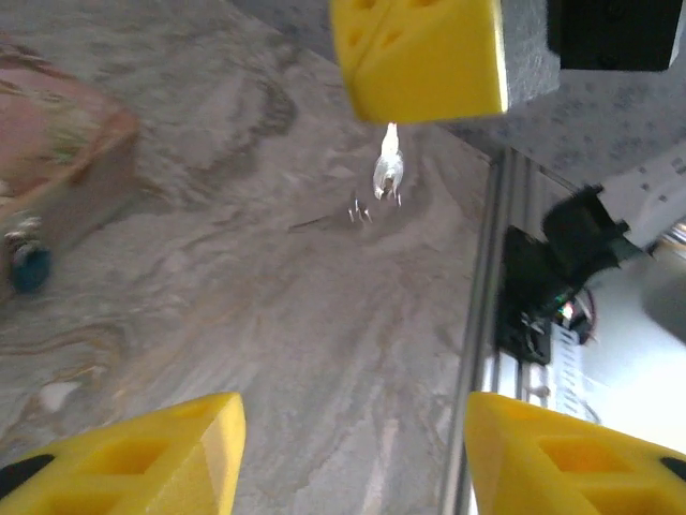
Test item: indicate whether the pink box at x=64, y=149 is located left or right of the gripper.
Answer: left
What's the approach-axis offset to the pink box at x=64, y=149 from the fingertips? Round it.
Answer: 9 inches
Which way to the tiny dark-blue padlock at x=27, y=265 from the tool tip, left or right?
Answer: left
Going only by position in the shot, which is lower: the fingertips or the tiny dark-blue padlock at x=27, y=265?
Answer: the fingertips
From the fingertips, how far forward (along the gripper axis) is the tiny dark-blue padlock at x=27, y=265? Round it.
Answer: 7 inches
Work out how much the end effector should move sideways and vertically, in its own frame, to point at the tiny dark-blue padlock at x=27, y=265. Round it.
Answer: 9 inches left / 2 inches down
